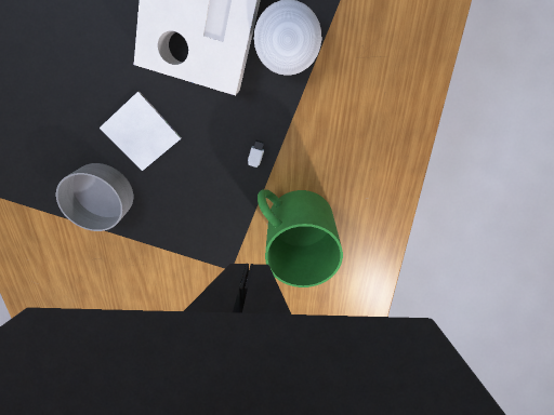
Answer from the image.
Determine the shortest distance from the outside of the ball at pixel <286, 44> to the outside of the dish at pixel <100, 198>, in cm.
23.3
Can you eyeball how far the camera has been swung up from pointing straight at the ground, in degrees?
27
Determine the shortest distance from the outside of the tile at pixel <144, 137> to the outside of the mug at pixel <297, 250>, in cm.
11.7
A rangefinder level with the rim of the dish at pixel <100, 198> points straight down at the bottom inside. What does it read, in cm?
3.2
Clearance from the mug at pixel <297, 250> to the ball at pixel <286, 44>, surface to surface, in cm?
13.1
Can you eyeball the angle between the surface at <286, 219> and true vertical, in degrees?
1
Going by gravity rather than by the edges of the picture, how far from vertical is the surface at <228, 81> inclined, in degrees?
90
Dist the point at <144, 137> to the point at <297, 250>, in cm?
24.8
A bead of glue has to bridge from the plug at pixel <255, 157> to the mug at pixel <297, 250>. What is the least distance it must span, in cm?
3.1
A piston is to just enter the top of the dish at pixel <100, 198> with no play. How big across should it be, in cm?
7.7
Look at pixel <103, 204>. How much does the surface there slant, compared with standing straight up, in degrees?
90
